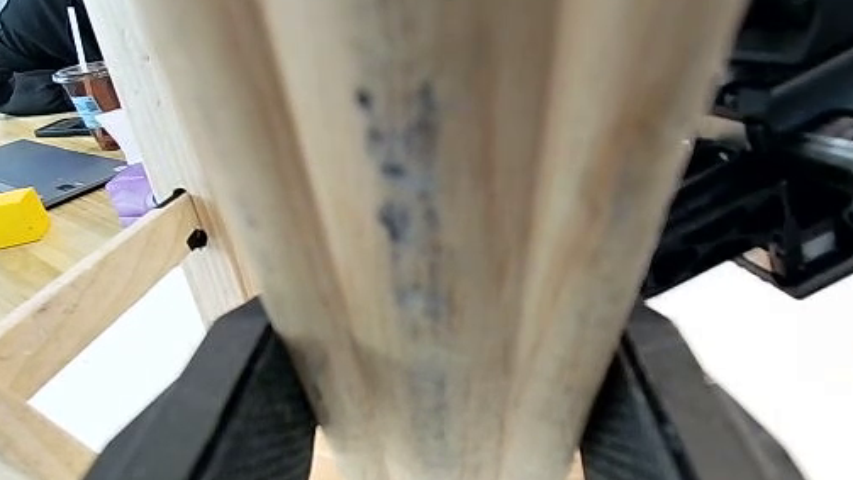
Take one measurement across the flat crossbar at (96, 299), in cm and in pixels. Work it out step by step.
Real span ≈ 2.3 cm
Opposite edges: (69, 268), (114, 320)
Apparent span = √((114 − 69)² + (320 − 268)²) = 69 px
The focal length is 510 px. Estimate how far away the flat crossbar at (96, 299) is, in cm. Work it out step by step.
Depth = focal length × real span / apparent span = 510 × 2.3 / 69 = 17.0 cm
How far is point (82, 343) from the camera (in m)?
0.17
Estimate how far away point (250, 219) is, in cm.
6.1
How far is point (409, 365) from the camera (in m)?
0.07
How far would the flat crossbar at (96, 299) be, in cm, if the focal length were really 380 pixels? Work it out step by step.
Depth = focal length × real span / apparent span = 380 × 2.3 / 69 = 12.7 cm
